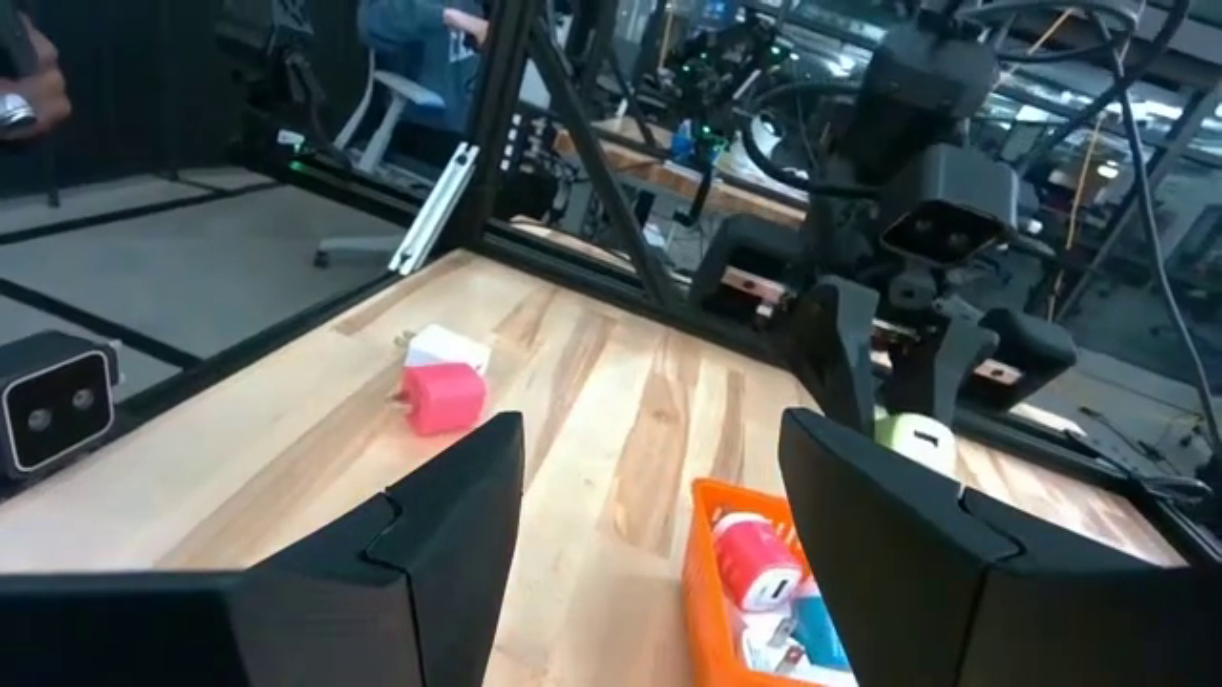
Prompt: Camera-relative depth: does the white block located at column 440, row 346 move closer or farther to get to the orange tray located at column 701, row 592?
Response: Closer

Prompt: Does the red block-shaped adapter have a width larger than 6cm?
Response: No

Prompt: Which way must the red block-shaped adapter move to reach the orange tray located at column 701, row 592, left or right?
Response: Right

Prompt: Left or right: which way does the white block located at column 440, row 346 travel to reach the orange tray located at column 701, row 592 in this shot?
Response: Right

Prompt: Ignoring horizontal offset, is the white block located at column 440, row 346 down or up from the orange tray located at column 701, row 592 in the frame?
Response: Up

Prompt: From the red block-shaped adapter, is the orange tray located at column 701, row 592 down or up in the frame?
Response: Down

